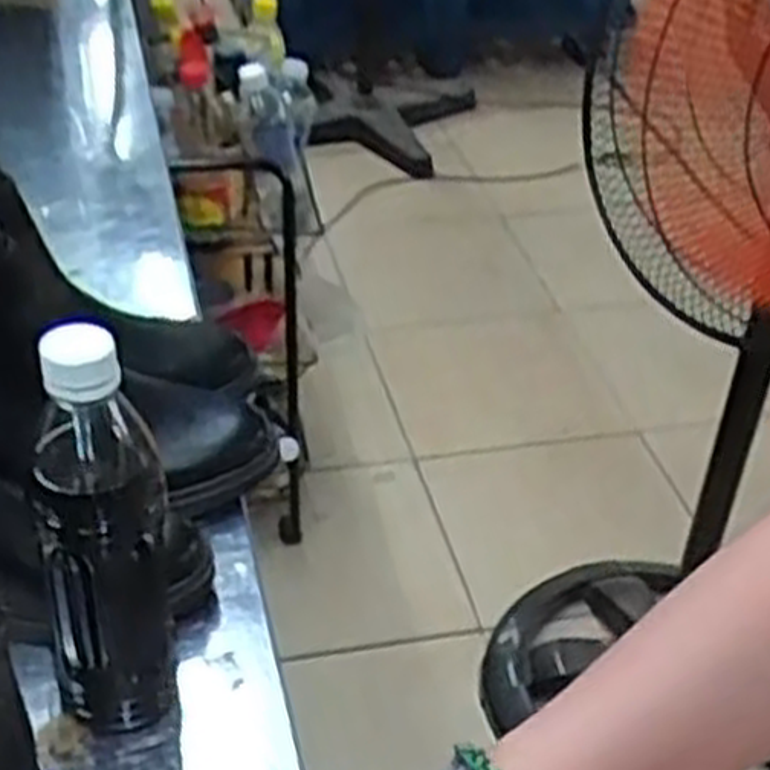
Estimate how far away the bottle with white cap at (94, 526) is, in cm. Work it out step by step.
Edge pixels: (91, 321), (110, 733)
Real span ≈ 19.0 cm
Span in the image = √((110 - 91)² + (733 - 321)²) = 412 px
Focal length ≈ 1190 px
Distance from the camera = focal length · real span / span in the image = 1190 · 19.0 / 412 = 54.9 cm
